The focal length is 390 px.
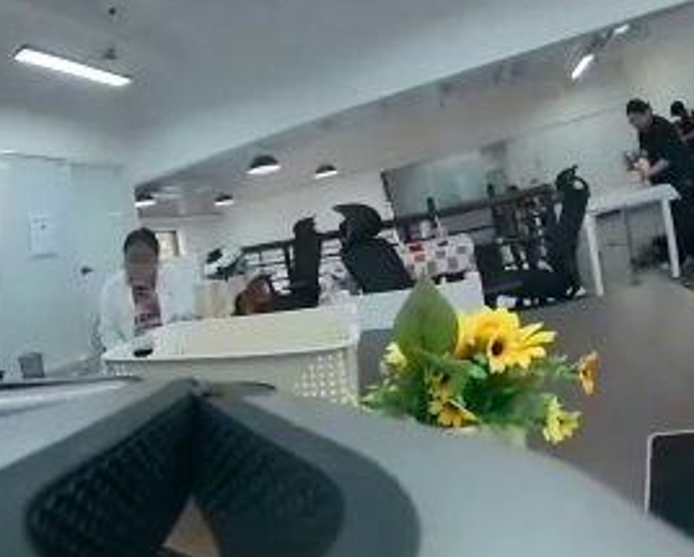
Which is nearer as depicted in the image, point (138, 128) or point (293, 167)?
point (138, 128)

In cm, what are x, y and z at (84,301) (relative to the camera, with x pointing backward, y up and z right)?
(-374.2, -39.5, -284.8)

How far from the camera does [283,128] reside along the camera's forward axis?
12.947 ft

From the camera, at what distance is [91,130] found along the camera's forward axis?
3876 mm

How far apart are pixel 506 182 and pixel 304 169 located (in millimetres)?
3663

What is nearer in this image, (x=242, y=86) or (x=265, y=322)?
(x=265, y=322)

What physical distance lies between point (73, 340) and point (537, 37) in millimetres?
5478

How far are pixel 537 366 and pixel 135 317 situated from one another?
1794mm

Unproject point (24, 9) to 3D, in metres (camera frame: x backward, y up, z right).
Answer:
(-2.097, 2.366, -2.742)

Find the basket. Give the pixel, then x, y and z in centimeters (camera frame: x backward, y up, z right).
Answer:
(257, 353), at (-46.8, -9.2, -10.2)

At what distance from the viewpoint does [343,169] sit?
6806 mm

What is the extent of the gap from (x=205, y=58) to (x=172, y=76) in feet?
1.862

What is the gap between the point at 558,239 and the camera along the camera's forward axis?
2700 mm

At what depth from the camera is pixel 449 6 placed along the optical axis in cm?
329.9

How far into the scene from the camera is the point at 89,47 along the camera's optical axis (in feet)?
10.240

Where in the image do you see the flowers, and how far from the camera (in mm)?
(480,369), 348 mm

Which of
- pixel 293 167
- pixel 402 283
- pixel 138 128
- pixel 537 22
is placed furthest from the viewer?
pixel 293 167

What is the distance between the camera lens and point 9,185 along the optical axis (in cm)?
285.9

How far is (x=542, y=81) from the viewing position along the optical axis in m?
6.551
